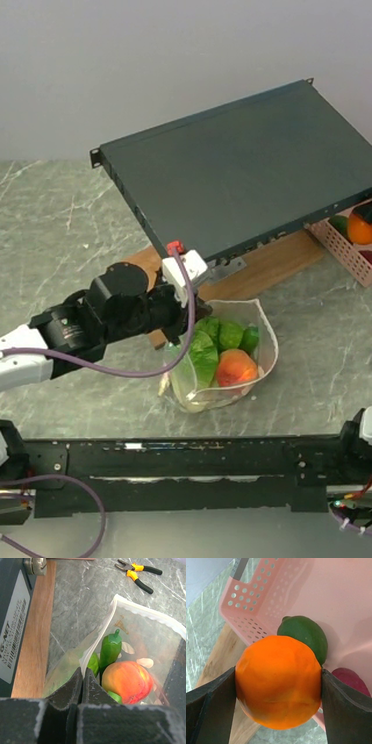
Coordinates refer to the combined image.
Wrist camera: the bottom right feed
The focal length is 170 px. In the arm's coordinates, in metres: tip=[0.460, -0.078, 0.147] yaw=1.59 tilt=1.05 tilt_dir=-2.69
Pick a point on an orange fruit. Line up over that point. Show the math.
Orange fruit: at (276, 662)
Spot straight below the gripper: (280, 671)
Offset right in the image ≈ 0.017 m, ignoring height (the point only appears left of the landing spot because of the viewpoint)
Offset up in the image ≈ 0.009 m
Image right, in the arm's axes = (cos(yaw), sin(yaw)) = (cos(1.59), sin(1.59)) = (-0.019, 1.000)
Image up, in the arm's axes = (-sin(yaw), cos(yaw)) = (-1.000, -0.019)
Move = offset right · image right + offset up · image up = 0.017 · (-0.019, 1.000) + 0.009 · (-1.000, -0.019) = (-0.009, 0.017) m
New position = tip + move = (0.460, -0.078) + (-0.009, 0.017) = (0.451, -0.061) m
Length of the move = √((-0.009)² + 0.017²) = 0.019 m
Lined up before the move (within 0.02 m)? 0.019 < 0.02, so yes
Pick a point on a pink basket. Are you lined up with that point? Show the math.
Pink basket: at (235, 600)
Spot straight below the gripper: (280, 671)
Offset right in the image ≈ -0.152 m
Offset up in the image ≈ 0.111 m
Image right, in the arm's axes = (cos(yaw), sin(yaw)) = (cos(1.59), sin(1.59)) = (-0.019, 1.000)
Image up, in the arm's axes = (-sin(yaw), cos(yaw)) = (-1.000, -0.019)
Move = offset right · image right + offset up · image up = -0.152 · (-0.019, 1.000) + 0.111 · (-1.000, -0.019) = (-0.108, -0.154) m
New position = tip + move = (0.460, -0.078) + (-0.108, -0.154) = (0.352, -0.232) m
Length of the move = √((-0.108)² + (-0.154)²) = 0.188 m
Lined up (within 0.02 m)? 0.188 ≥ 0.02, so no
